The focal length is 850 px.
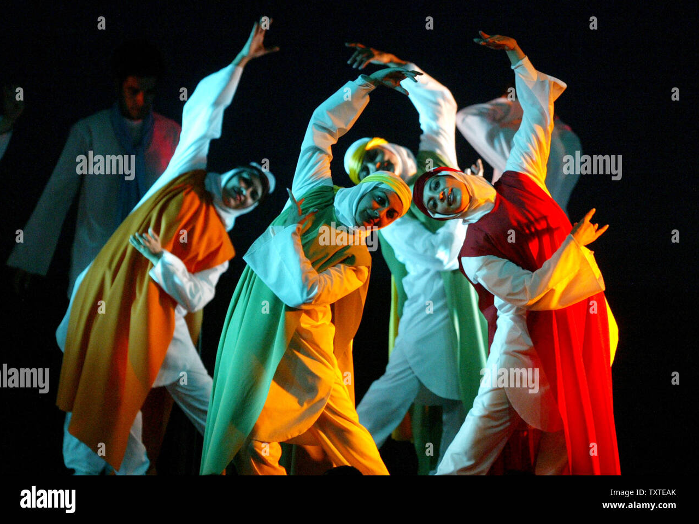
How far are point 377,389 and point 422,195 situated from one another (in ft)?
3.40

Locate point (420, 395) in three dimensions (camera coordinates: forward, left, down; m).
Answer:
(4.31, -0.36, 0.68)

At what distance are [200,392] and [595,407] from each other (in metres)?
1.90

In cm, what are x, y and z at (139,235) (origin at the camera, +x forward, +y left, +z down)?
(416, 103, -13)

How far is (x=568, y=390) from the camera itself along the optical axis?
13.1ft

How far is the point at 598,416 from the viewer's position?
402cm

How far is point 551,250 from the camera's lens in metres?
4.08

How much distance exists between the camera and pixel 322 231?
13.2 ft

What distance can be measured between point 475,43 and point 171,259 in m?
1.94

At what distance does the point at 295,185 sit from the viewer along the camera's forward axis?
163 inches

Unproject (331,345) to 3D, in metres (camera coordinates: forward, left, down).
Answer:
(4.00, 0.08, 0.39)

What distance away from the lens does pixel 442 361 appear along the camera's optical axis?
4262 mm

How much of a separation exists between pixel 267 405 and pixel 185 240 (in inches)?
36.6

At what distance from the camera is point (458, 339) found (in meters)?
4.29

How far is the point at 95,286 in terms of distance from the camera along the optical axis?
4.18m

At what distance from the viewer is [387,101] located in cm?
448

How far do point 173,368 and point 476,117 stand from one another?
78.7 inches

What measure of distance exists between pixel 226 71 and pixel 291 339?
1.44 metres
